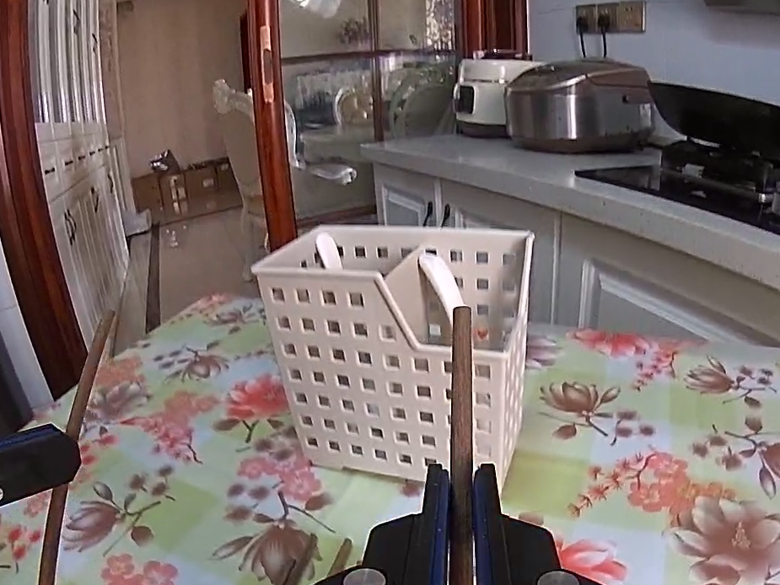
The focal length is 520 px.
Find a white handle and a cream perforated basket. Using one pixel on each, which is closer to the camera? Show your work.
White handle: at (327, 249), depth ~ 34.0 cm
Cream perforated basket: at (360, 333), depth ~ 28.5 cm
Compare the depths: 28.5 < 34.0
Answer: cream perforated basket
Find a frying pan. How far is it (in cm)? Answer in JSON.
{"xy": [725, 120], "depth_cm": 64.7}
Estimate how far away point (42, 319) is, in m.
1.086
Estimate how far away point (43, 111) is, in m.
1.224
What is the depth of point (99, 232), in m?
2.143
